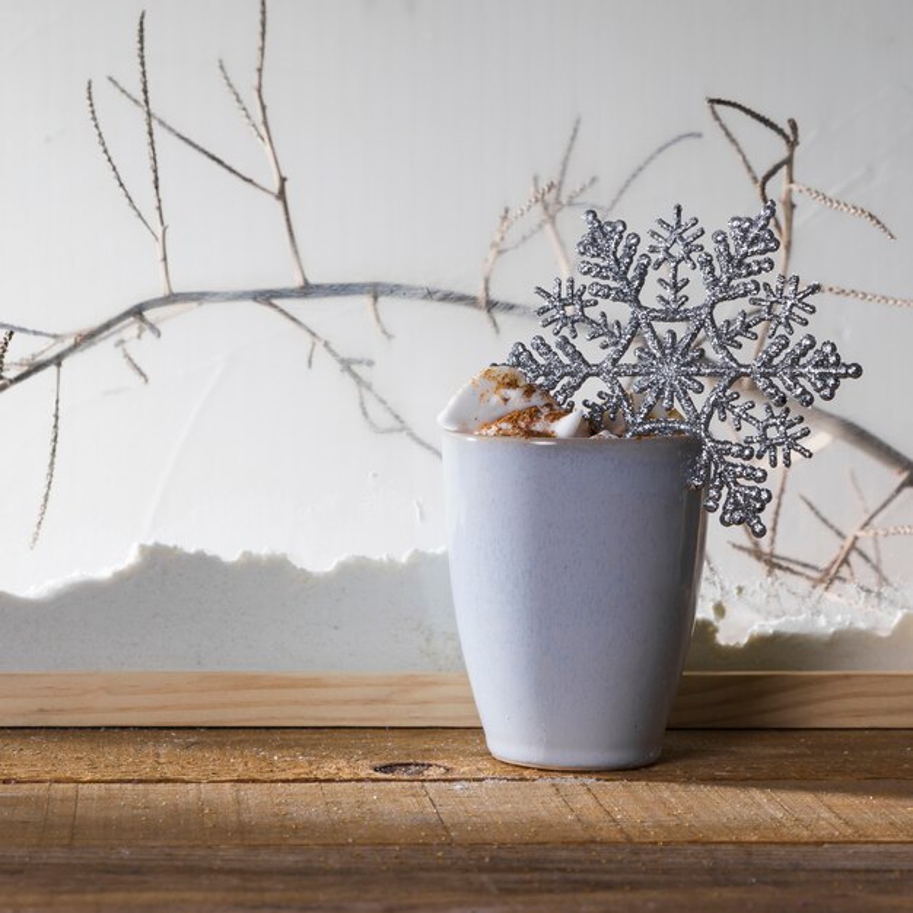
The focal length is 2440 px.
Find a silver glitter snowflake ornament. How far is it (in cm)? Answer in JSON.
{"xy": [683, 346], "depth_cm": 78.8}
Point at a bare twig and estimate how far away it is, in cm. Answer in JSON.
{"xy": [153, 156], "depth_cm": 85.0}
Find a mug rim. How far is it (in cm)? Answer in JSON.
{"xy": [576, 442], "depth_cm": 77.4}
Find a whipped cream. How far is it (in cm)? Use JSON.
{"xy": [509, 409], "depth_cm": 79.4}
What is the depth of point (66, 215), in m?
0.846
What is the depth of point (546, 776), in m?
0.781
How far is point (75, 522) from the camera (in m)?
0.846
